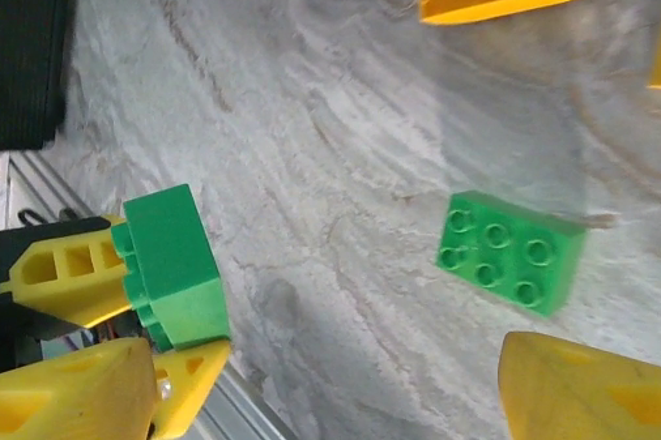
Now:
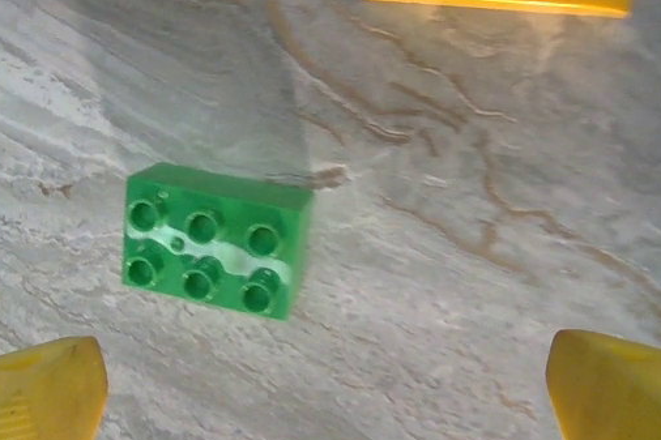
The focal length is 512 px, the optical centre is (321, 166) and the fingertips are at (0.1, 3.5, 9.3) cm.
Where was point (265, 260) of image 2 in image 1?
[537, 267]
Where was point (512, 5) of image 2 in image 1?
out of view
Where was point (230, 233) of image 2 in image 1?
[514, 242]
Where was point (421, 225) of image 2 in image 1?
out of view
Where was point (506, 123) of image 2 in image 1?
out of view
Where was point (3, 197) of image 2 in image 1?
[368, 198]
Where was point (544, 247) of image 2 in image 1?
out of view
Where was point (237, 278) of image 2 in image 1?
[514, 275]
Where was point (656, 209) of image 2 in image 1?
out of view
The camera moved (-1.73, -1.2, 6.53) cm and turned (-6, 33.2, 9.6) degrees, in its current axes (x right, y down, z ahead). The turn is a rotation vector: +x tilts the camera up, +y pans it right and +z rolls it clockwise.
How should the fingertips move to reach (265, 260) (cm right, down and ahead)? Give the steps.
In image 1: (537, 267)
Lens distortion: small
Corrected for the turn = (537, 267) rotated by (6, -33.2, -9.6) degrees = (236, 196)
Parallax in y = 196 - 260 = -64 px
Pixels from centre = 196 - 166 = 30 px
Depth = (focal length * move down - pixels from centre * move ahead) / parallax = (512 * (-1.2) - 30 * 6.53) / (-64) = (-614.4 - 195.9) / (-64) = -810.3 / (-64) = 12.7 cm
Right of the camera = (x - centre x) * depth / focal length = (265 - 321) * 12.7 / 512 = -1.4 cm
Down from the camera = (y - centre y) * depth / focal length = (260 - 166) * 12.7 / 512 = 2.3 cm
Offset = (right, down, depth) - fingertips = (-1.4, 2.3, 12.7) - (0.1, 3.5, 9.3) = (-1.5, -1.2, 3.4) cm
Would the fingertips close on that exact spot? no
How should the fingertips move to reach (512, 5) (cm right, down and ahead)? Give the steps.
In image 1: out of view, so can't triangulate
Depth by eye ~ 11.8 cm
Right of the camera = (x - centre x) * depth / focal length = (512 - 321) * 11.8 / 512 = 4.4 cm
Down from the camera = (y - centre y) * depth / focal length = (5 - 166) * 11.8 / 512 = -3.7 cm
Offset = (right, down, depth) - fingertips = (4.4, -3.7, 11.8) - (0.1, 3.5, 9.3) = (4.3, -7.2, 2.5) cm
Would the fingertips close on that exact spot? no
